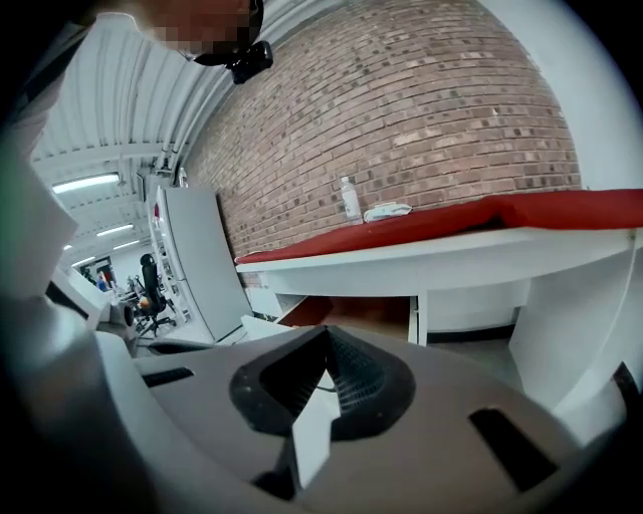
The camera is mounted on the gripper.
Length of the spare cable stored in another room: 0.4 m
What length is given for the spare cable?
The spare cable's length is given as 0.4 m.
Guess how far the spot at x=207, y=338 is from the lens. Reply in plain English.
123.9 cm or so.
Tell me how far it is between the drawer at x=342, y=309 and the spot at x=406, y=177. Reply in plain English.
Roughly 63.1 cm.
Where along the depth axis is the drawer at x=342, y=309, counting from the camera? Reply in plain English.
Roughly 49.6 cm from the viewpoint.
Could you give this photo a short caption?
A gripper faces an open drawer in a white desk with a red covering, set against a brick wall.
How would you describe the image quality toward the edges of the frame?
Dark, blurry and distorted by a fisheye lens.
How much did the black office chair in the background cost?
I can't tell what the chair cost from a photo.
